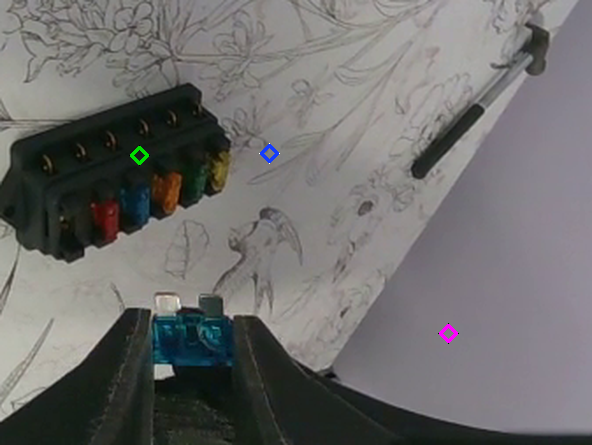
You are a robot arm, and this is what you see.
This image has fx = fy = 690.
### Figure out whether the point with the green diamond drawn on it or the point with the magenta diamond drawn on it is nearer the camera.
The point with the green diamond drawn on it.

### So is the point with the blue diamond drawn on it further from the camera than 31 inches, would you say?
No.

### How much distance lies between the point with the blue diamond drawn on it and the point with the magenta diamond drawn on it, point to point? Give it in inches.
16.3 inches.

